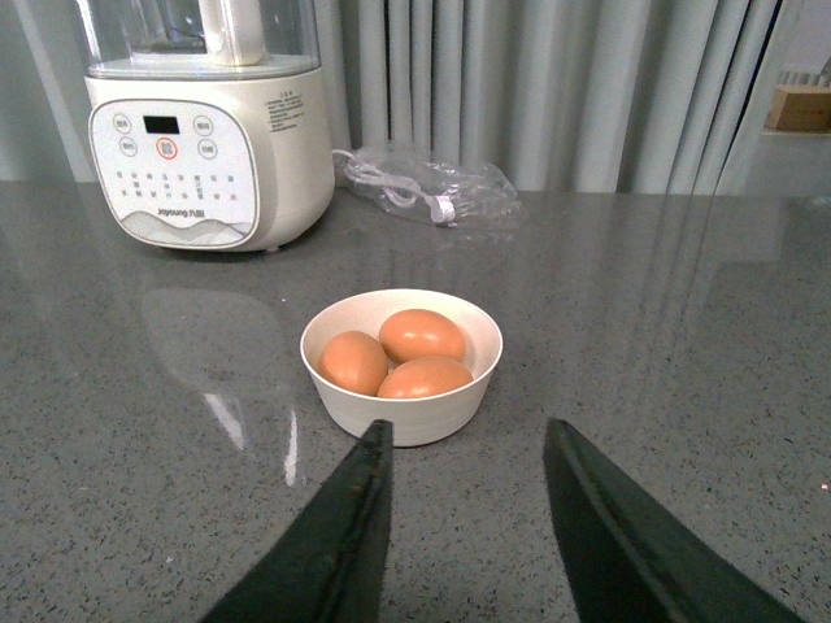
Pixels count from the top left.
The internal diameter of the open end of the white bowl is 0.112m.
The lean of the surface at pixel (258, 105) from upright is 9°.
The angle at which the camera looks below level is 30°.
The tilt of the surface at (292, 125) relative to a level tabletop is 88°.
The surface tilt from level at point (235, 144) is 90°.
